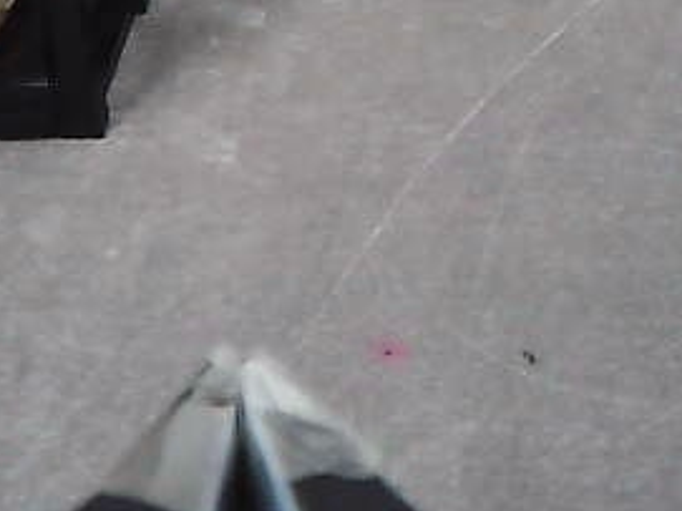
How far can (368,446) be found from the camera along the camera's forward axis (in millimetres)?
288

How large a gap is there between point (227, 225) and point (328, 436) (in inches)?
10.20

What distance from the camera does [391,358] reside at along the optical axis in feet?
1.025

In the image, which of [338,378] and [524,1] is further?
[524,1]

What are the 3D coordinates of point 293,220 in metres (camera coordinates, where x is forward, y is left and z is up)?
(0.365, 0.015, 0.011)

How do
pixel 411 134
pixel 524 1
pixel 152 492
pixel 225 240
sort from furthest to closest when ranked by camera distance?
pixel 524 1
pixel 411 134
pixel 225 240
pixel 152 492

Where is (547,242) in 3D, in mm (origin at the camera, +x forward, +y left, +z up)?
(348, -62, 4)

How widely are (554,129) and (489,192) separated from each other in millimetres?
43

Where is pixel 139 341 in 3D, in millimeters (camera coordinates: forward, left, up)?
(323, 58, -25)

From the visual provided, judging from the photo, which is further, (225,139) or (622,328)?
(225,139)

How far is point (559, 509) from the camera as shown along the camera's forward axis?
270 mm

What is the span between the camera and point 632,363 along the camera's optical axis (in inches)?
12.07

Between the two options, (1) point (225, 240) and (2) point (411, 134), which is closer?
(1) point (225, 240)

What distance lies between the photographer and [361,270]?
34.3cm

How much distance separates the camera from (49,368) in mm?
317

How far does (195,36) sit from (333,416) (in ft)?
0.759

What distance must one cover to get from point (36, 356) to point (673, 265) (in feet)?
0.603

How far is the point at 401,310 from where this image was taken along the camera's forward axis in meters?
0.327

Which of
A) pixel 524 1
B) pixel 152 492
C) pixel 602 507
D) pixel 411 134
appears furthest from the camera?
pixel 524 1

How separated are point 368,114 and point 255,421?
310 millimetres

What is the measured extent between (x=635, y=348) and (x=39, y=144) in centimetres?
22.4

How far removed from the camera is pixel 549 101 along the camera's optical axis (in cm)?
41.2

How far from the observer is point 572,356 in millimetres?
309
